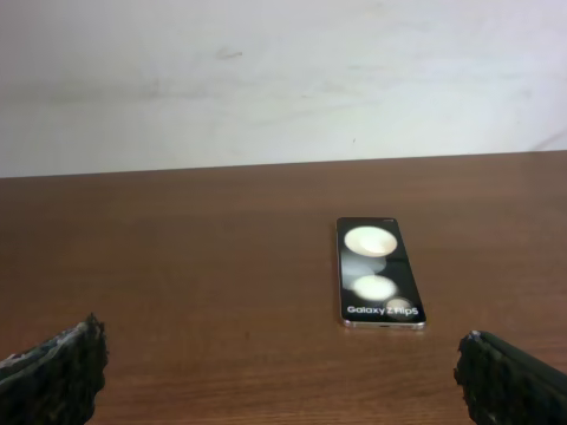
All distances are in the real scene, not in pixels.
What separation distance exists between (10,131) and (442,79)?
0.66 m

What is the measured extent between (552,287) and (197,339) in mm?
325

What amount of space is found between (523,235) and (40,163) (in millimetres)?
691

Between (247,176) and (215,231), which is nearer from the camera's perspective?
(215,231)

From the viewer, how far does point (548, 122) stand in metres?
0.60

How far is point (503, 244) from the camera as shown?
41.0 centimetres

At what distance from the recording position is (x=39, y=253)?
43.5 cm

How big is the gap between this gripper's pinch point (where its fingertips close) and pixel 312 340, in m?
0.23

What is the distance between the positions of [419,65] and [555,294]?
36.3 cm

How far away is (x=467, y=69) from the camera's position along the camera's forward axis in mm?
559

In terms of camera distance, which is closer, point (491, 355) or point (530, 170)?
point (491, 355)

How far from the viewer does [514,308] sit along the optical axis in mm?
330

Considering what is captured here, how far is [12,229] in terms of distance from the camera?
0.48m

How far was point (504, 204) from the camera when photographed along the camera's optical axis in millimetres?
485

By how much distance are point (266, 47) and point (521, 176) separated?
0.41 m

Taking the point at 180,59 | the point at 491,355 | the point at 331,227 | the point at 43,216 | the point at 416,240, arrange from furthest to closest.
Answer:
the point at 180,59, the point at 43,216, the point at 331,227, the point at 416,240, the point at 491,355

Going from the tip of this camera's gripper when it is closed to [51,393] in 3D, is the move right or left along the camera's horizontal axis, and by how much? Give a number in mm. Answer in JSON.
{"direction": "left", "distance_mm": 46}

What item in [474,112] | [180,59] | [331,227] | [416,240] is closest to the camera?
[416,240]

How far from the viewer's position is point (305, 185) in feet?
1.81

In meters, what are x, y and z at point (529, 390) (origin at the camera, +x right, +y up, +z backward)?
(0.048, -0.034, -0.073)

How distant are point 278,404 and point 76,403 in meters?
0.20

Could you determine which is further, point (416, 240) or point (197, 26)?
point (197, 26)

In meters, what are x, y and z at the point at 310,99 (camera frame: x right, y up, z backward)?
(0.040, 0.169, -0.576)

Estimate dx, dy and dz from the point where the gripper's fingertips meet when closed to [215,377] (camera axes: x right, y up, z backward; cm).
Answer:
(-5.1, -8.8, -18.9)

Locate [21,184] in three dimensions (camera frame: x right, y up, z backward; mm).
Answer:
(-404, 43, -595)

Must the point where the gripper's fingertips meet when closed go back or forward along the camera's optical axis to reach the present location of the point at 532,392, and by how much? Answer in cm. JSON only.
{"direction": "back", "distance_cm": 2.3}

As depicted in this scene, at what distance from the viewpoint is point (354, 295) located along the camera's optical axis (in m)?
0.35
